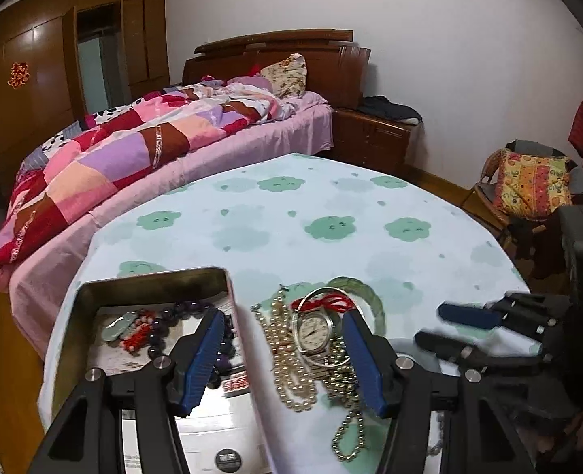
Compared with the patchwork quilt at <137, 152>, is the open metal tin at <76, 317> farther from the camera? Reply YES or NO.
NO
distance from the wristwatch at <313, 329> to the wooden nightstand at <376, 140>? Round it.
approximately 148 centimetres
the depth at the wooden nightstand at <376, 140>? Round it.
approximately 141 centimetres
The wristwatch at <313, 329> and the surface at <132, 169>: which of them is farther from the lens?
the surface at <132, 169>
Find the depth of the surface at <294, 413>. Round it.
approximately 15 centimetres
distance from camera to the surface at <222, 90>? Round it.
approximately 134 centimetres
